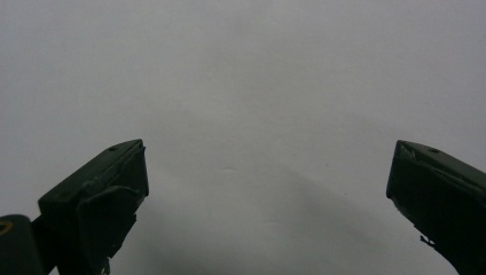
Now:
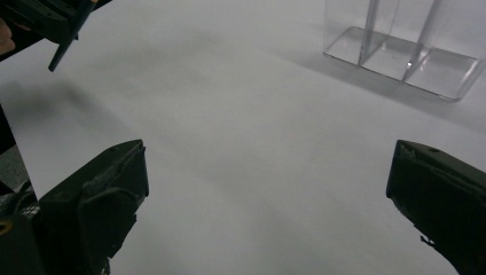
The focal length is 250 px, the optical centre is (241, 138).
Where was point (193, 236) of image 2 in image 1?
[37, 121]
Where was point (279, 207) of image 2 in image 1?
[130, 77]
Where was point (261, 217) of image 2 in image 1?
[112, 89]
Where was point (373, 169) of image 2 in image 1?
[225, 27]
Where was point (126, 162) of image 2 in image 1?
on the gripper
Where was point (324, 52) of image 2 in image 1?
out of view
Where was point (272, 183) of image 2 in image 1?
[123, 56]
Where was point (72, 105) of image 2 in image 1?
out of view
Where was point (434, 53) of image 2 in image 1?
out of view
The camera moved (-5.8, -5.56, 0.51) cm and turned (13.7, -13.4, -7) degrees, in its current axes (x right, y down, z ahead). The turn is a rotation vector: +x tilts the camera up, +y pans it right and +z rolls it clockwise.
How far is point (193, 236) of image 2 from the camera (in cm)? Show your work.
Same point in image 1: (37, 121)
Lens distortion: small
With the camera's turn undone = (37, 121) rotated by (-13.7, 13.4, 7) degrees = (119, 161)
Parallax in y = 161 - 236 = -75 px
Pixels from centre = 161 - 138 = 23 px
Depth = (focal length * move down - pixels from centre * move ahead) / parallax = (250 * (-5.56) - 23 * 0.51) / (-75) = (-1390 - 11.73) / (-75) = -1401.73 / (-75) = 18.7 cm
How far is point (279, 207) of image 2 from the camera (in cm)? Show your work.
Same point in image 1: (130, 77)
Lens distortion: small
With the camera's turn undone = (130, 77) rotated by (-13.7, 13.4, 7) degrees = (201, 132)
Parallax in x = 201 - 279 = -78 px
Pixels from centre = 201 - 241 = -40 px
Depth = (focal length * move right - pixels from centre * move ahead) / parallax = (250 * (-5.8) - (-40) * 0.51) / (-78) = (-1450 - (-20.4)) / (-78) = -1429.6 / (-78) = 18.3 cm
